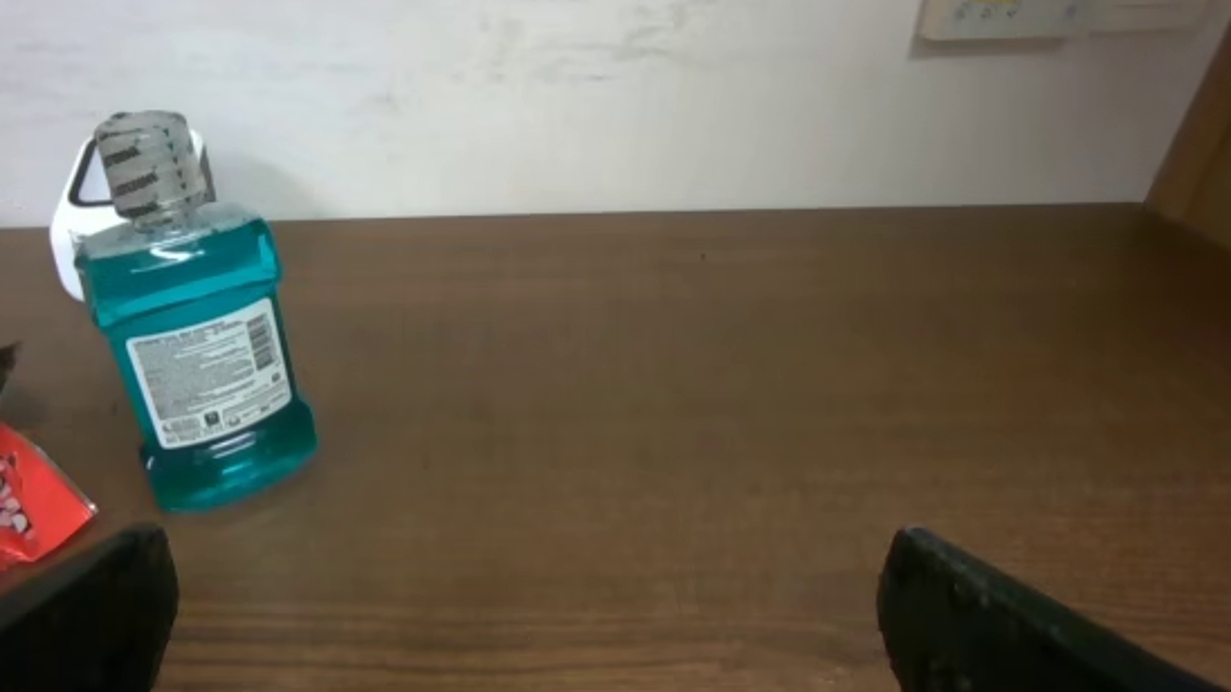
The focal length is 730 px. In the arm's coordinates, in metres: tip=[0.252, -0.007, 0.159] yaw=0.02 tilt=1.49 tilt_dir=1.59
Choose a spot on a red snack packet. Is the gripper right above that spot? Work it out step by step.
Red snack packet: pixel (3, 508)
Going straight down, the gripper lands: below the image
Gap right in the image ≈ -0.221 m
Gap up in the image ≈ 0.154 m
Image right, in the arm's axes = (cos(yaw), sin(yaw)) = (cos(0.02), sin(0.02)) = (1.000, 0.020)
Image up, in the arm's axes = (-sin(yaw), cos(yaw)) = (-0.020, 1.000)
Move = gap right · image right + gap up · image up = -0.221 · (1.000, 0.020) + 0.154 · (-0.020, 1.000) = (-0.224, 0.150) m
Target = tip + move = (0.252, -0.007) + (-0.224, 0.150) = (0.028, 0.143) m
Length of the move = √((-0.224)² + 0.150²) = 0.270 m
Lined up (within 0.02 m)? 0.270 ≥ 0.02, so no
